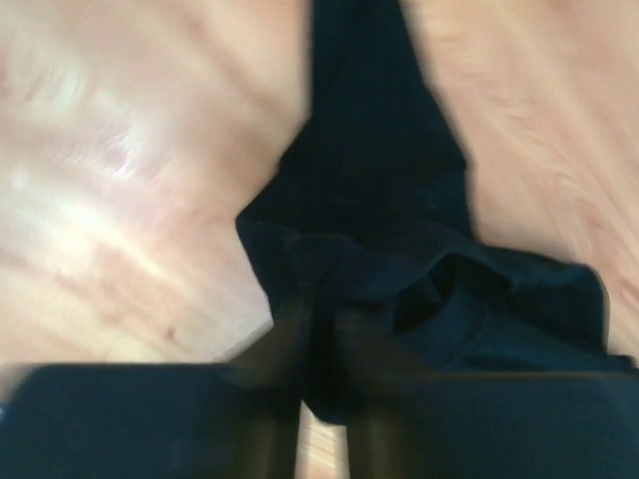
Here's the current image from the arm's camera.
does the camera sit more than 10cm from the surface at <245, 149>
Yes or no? Yes.
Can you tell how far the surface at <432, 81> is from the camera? 28.1cm.
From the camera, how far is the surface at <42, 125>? 21.5cm.
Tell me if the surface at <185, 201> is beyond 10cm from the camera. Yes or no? Yes.
